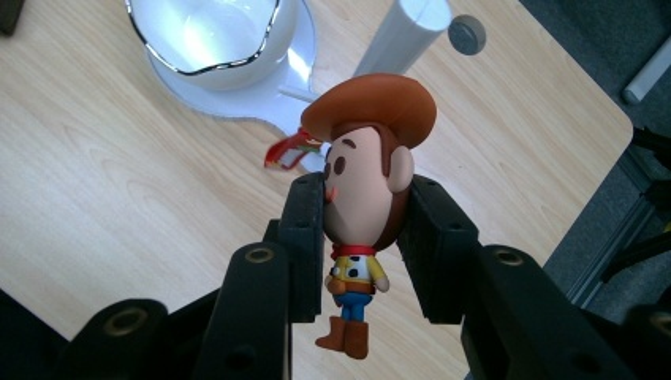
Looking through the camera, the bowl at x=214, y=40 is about 13.2 inches away.
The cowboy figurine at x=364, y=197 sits 3.7 inches from the camera.
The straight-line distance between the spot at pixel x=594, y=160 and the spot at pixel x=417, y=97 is 17.9 inches.
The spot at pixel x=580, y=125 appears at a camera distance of 16.9 inches.
